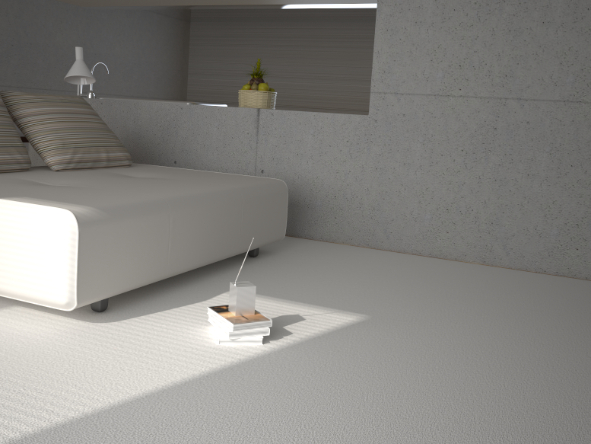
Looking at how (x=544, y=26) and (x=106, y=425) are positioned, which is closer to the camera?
(x=106, y=425)

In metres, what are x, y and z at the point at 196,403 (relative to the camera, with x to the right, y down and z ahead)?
(-0.33, 0.61, 2.29)

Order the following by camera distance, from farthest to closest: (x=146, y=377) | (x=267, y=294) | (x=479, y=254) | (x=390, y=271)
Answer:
(x=479, y=254) → (x=390, y=271) → (x=267, y=294) → (x=146, y=377)

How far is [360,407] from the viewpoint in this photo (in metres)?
2.34

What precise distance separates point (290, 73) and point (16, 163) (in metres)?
6.14

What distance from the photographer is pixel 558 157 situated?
4.57 metres

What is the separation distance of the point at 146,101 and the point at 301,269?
98.4 inches

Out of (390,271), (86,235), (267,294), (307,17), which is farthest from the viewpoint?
(307,17)

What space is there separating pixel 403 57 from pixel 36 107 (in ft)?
8.58

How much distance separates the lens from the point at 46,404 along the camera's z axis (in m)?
2.21

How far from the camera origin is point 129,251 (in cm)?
317

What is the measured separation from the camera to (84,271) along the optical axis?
2896mm

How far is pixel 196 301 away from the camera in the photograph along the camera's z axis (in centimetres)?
346

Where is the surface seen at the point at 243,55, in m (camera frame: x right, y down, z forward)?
(-0.78, -2.51, 9.99)

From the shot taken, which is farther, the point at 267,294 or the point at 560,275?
the point at 560,275

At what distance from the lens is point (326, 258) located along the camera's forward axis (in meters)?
4.72

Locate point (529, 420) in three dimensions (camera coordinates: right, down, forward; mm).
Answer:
(797, 671, 2345)

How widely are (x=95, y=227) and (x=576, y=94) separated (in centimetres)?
328

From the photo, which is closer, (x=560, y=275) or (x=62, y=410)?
(x=62, y=410)

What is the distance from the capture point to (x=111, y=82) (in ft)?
28.9

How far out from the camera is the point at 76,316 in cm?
310

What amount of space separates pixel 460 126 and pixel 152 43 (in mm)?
5998

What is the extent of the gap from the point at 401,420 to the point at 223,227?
1.95 meters
